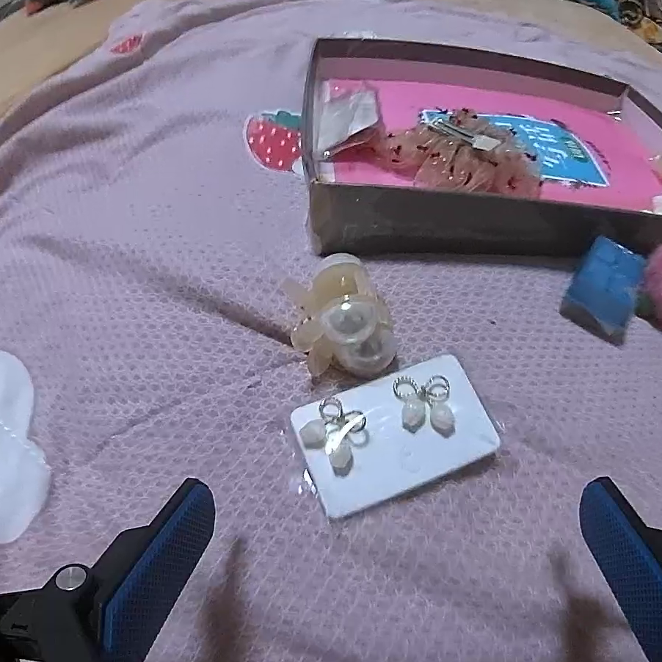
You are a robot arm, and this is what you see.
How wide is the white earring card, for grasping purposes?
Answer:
roughly 4.1 cm
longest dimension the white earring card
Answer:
Around 6.7 cm long.
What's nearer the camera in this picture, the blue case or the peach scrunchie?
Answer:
Closer: the blue case
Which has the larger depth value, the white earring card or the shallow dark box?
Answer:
Looks like the shallow dark box.
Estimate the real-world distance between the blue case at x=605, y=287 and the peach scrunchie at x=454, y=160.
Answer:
It comes to 10.2 cm.
